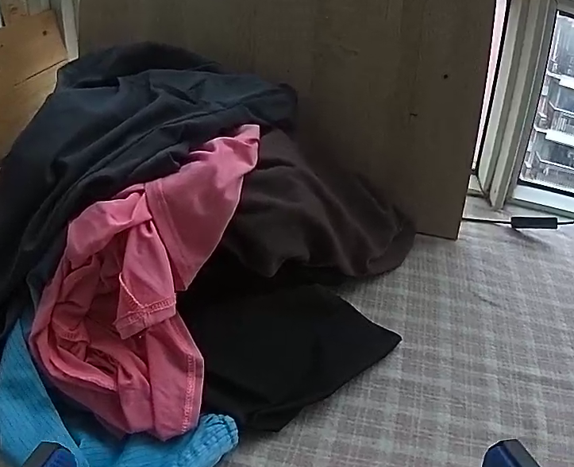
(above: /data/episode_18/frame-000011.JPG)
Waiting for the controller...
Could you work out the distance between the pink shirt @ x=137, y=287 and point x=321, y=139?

The estimated distance from point x=321, y=139 to the pink shirt @ x=137, y=287 is 32.2 centimeters.

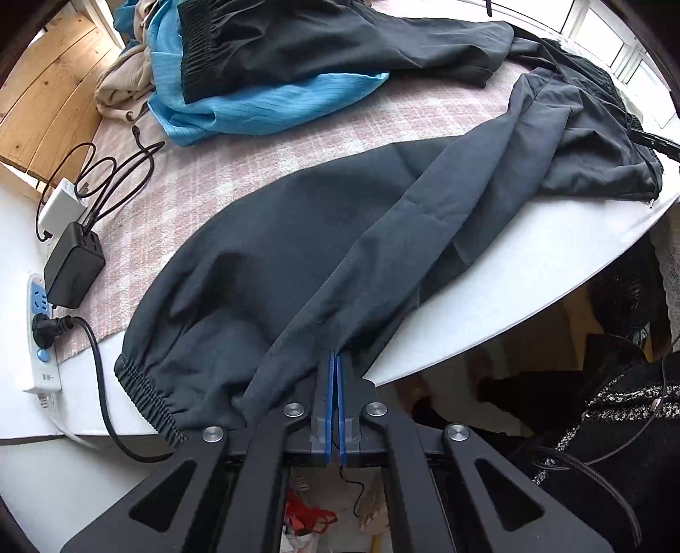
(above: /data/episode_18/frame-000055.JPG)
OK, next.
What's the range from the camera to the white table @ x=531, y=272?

In camera coordinates, the white table @ x=531, y=272 has a depth of 13.3 centimeters.

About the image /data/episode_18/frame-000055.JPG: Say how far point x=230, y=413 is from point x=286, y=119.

Point x=230, y=413 and point x=286, y=119 are 19.5 centimeters apart.

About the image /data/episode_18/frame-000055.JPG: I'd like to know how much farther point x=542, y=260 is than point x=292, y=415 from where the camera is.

Point x=542, y=260 sits deeper in the scene than point x=292, y=415, by 6.1 centimeters.

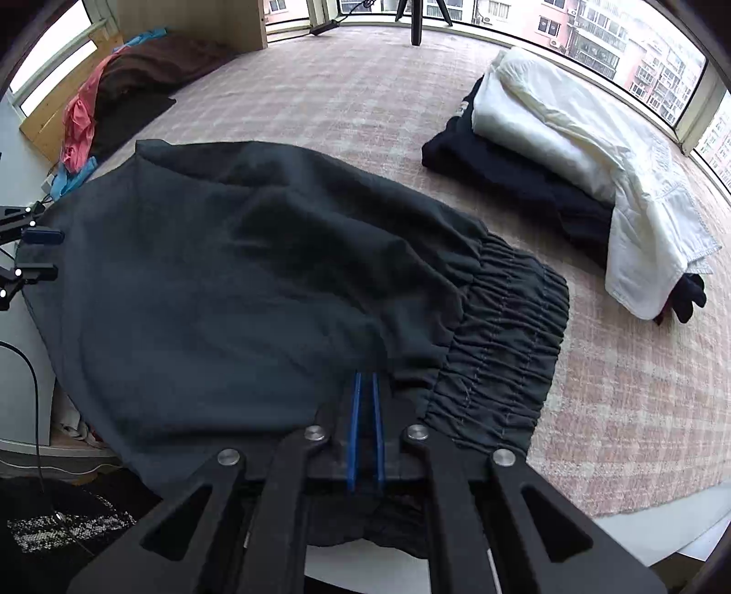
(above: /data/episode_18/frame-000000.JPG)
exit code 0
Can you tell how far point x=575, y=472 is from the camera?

The image puts point x=575, y=472 at a depth of 9.4 centimeters.

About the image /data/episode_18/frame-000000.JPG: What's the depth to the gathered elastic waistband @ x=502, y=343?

The gathered elastic waistband @ x=502, y=343 sits 10.8 centimeters from the camera.

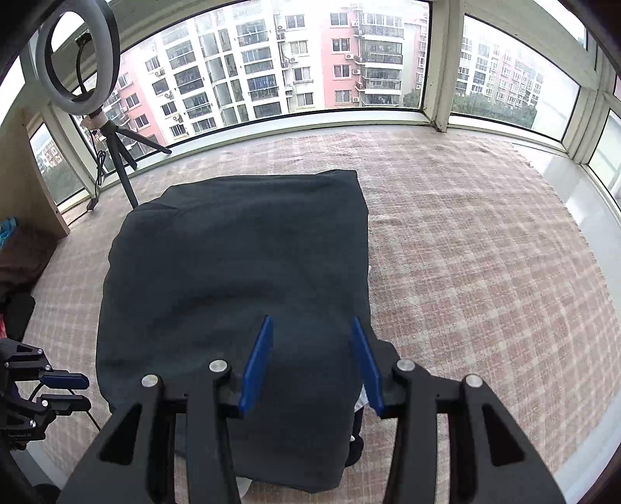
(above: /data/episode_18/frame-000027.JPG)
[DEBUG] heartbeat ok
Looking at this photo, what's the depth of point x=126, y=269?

Measured from the camera, point x=126, y=269 is 18.7 centimeters away.

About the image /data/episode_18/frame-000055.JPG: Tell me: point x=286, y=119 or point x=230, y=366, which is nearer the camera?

Of point x=286, y=119 and point x=230, y=366, the shallower in depth is point x=230, y=366.

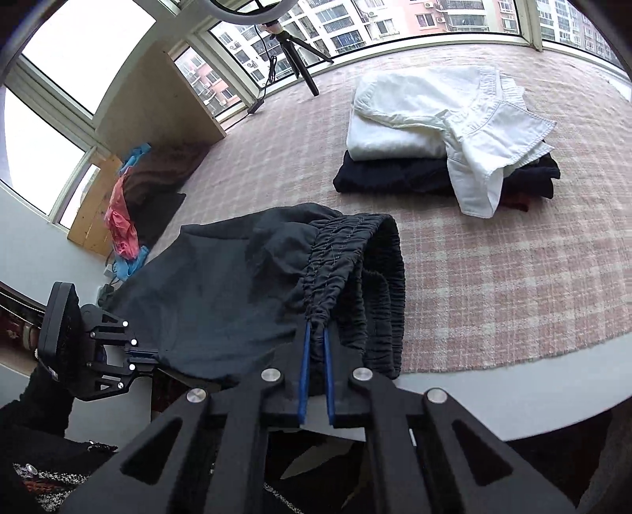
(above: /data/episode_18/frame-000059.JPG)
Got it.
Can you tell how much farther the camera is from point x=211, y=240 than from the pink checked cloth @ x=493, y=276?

From the viewpoint, point x=211, y=240 is farther than the pink checked cloth @ x=493, y=276 by approximately 18.6 centimeters.

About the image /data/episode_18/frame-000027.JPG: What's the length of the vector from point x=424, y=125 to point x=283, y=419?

Point x=283, y=419 lies at a distance from point x=424, y=125 of about 56.9 centimeters.

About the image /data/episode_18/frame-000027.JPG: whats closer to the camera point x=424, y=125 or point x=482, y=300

For point x=424, y=125 versus point x=482, y=300, closer to the camera is point x=482, y=300.

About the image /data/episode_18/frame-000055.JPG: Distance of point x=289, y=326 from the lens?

From where the picture was taken, point x=289, y=326 is about 11.7 centimeters away.

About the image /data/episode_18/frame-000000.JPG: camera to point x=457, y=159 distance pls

The distance from the camera to point x=457, y=159 is 15.0 centimeters.

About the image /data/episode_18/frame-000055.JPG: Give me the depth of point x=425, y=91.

From where the picture was taken, point x=425, y=91 is about 17.1 centimeters away.

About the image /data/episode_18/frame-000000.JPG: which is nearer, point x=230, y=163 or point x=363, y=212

For point x=230, y=163 versus point x=363, y=212, closer to the camera is point x=363, y=212.

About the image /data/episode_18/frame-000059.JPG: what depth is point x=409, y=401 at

The z-distance from the camera to point x=409, y=401 is 6.3 centimeters.

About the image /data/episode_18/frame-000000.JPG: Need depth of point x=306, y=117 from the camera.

From where the picture was taken, point x=306, y=117 is about 21.0 centimeters away.

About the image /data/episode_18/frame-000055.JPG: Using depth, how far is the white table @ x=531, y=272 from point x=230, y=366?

Measured point to point, the white table @ x=531, y=272 and point x=230, y=366 are 18.9 centimeters apart.

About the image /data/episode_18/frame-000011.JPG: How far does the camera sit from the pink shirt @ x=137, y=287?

The distance between the lens and the pink shirt @ x=137, y=287 is 32.1 centimeters.

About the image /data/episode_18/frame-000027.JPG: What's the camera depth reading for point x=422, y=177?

The distance between the camera and point x=422, y=177 comes out to 34.3 centimeters.

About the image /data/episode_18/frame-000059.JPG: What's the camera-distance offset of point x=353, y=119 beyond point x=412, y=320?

From the camera, point x=353, y=119 is more distant than point x=412, y=320 by 6.8 centimeters.

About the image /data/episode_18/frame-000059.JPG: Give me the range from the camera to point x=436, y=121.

Looking through the camera, point x=436, y=121 is about 19.0 centimeters away.

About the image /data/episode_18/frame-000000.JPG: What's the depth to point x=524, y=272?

Measured from the camera, point x=524, y=272 is 11.6 centimeters away.

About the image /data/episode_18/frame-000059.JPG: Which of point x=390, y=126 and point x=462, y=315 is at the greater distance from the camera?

Between point x=390, y=126 and point x=462, y=315, the one lying at greater depth is point x=390, y=126.

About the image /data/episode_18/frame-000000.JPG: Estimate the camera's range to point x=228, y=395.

By my estimate, point x=228, y=395 is 11.7 centimeters from the camera.

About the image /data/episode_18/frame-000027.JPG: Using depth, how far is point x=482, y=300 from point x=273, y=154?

A string stretched from point x=482, y=300 to point x=273, y=154 would measure 40.3 centimeters.

